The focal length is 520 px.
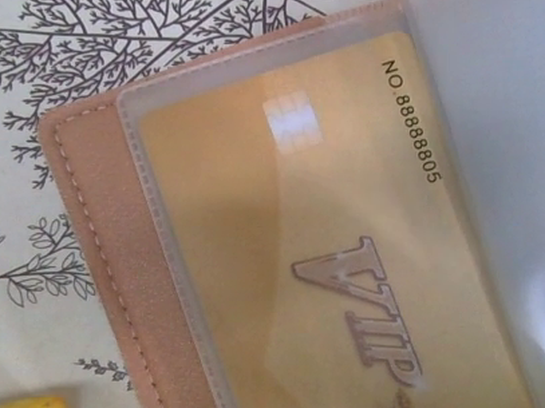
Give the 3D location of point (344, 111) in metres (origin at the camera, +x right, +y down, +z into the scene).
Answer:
(0.014, -0.017, 0.099)

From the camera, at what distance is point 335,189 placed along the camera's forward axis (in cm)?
9.6

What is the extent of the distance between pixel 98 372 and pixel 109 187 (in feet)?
0.12

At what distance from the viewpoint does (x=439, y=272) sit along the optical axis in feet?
0.31

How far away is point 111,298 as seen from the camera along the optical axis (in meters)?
0.10

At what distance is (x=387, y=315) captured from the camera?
0.09 metres

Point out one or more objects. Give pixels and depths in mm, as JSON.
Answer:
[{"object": "tan-yellow credit card", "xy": [323, 293], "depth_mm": 94}, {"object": "reddish-brown card holder", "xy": [151, 293], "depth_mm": 99}]

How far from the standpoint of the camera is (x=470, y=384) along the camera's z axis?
0.09 metres

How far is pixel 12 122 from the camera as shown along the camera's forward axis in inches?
4.36

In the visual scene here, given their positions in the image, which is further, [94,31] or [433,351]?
[94,31]

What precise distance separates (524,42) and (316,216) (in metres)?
0.05

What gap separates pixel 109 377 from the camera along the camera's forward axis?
9.9 centimetres

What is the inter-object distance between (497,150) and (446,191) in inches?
0.49

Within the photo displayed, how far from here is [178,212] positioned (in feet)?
0.33

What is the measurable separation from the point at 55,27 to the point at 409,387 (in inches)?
4.01

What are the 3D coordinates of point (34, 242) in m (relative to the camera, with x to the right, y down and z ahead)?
(-0.046, 0.008, 0.105)
